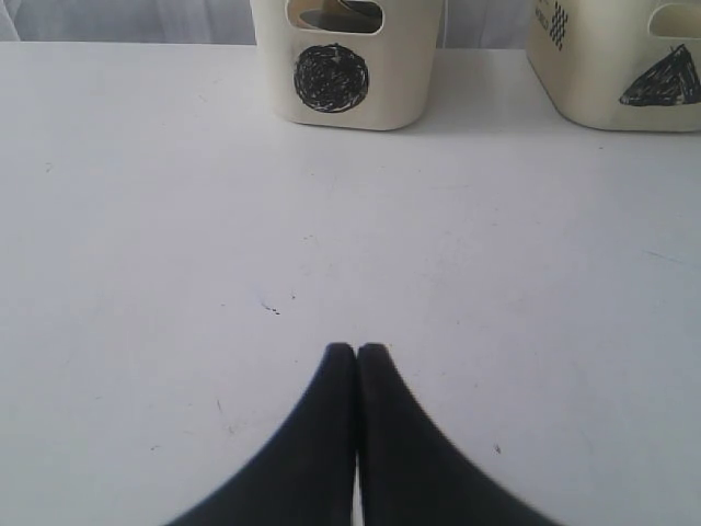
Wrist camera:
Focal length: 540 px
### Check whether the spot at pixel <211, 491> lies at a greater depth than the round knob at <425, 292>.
can't see any round knob

### Where in the image can you see the circle bin?
<348, 66>

